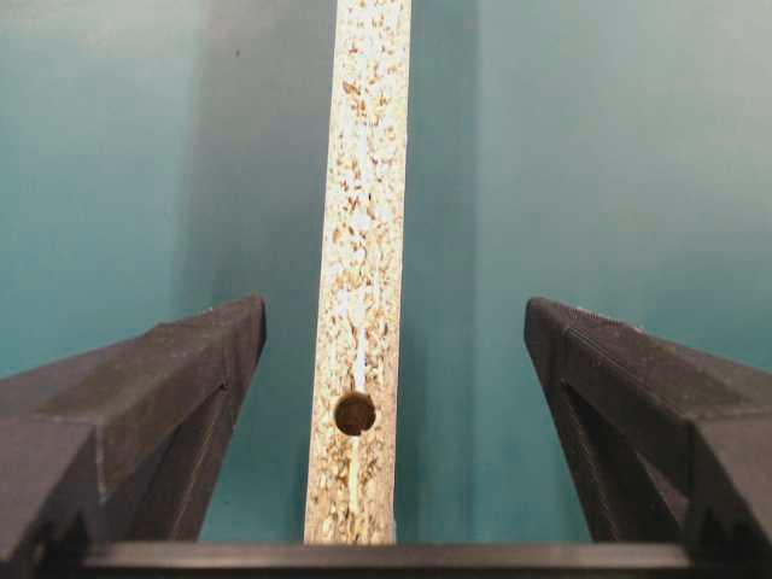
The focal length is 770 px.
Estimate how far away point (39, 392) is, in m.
0.102
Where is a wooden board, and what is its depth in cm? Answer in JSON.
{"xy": [363, 241], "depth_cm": 14.1}
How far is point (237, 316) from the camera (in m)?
0.147
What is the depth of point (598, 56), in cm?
20.5
